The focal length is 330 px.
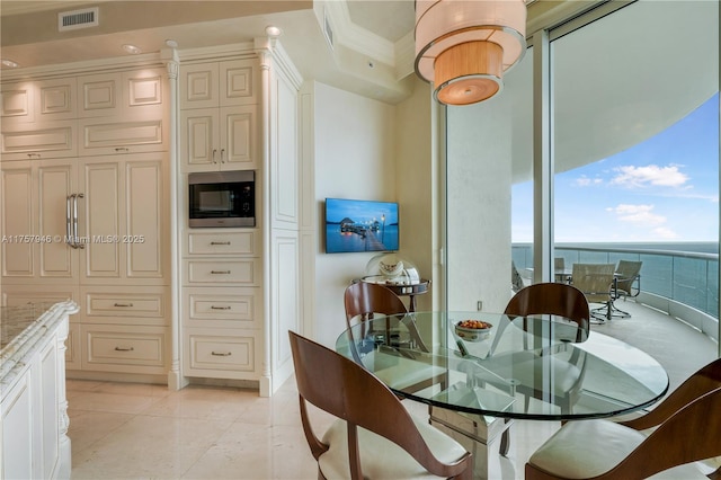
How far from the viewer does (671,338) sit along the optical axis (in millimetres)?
2131

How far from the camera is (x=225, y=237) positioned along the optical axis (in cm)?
268

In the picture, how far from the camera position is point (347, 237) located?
3500 millimetres

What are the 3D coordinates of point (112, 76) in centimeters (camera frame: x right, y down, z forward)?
(-212, -140, 280)

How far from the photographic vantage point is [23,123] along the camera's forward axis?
2908mm

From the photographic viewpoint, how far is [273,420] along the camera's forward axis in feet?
7.29

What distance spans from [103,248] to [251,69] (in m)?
1.98

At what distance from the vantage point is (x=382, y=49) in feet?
11.5

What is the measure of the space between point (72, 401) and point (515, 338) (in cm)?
320

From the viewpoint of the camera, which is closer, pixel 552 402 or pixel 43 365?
pixel 552 402

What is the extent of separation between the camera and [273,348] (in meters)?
2.67

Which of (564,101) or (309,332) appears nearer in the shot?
(564,101)

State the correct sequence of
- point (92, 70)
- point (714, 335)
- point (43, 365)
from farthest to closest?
point (92, 70) > point (714, 335) > point (43, 365)

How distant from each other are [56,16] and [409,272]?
11.8 ft

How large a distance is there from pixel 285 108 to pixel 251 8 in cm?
82

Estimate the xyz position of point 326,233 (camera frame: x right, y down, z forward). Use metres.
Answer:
(-0.36, -0.06, 3.40)

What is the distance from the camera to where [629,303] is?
2318 millimetres

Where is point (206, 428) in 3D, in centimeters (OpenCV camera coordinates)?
(-100, 123, 213)

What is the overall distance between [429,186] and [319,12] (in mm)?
1882

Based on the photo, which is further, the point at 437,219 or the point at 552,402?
the point at 437,219

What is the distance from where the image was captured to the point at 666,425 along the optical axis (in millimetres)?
737

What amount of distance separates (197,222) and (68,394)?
1707 millimetres

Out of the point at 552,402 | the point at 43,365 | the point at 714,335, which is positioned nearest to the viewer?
the point at 552,402
